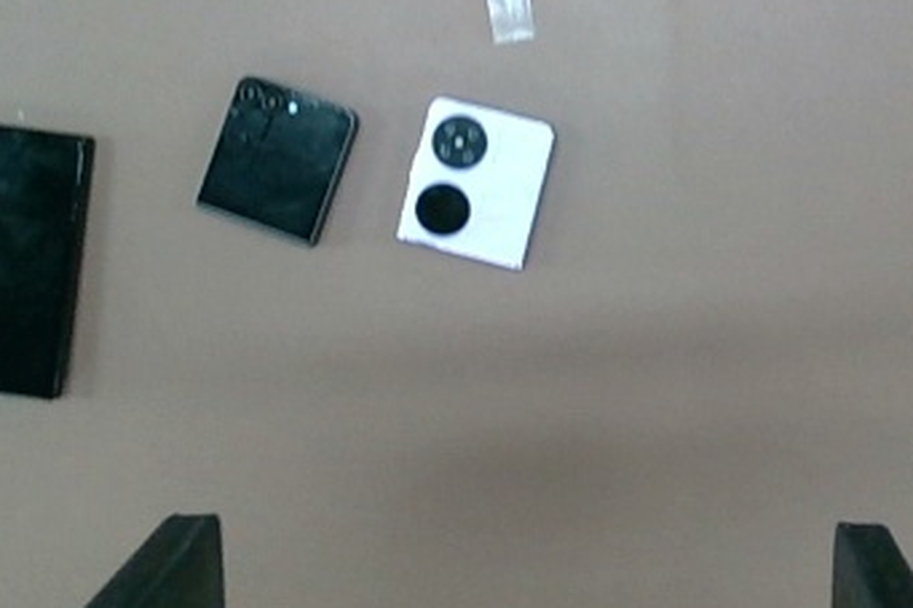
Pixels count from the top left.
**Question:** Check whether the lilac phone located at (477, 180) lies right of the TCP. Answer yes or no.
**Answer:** No

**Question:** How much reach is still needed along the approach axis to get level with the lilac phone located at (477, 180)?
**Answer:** Approx. 43.6 centimeters.

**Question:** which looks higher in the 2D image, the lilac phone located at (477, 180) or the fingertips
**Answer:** The lilac phone located at (477, 180).

